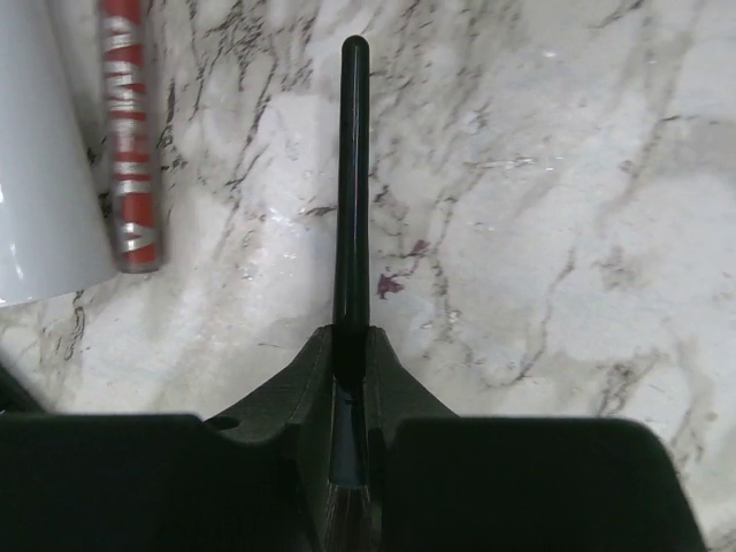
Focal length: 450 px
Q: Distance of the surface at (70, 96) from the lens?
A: 5.5 inches
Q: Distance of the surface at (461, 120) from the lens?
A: 5.9 inches
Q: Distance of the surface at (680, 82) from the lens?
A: 5.9 inches
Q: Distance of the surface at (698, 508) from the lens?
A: 7.3 inches
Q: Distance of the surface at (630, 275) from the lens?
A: 6.4 inches
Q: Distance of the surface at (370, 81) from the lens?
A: 5.8 inches
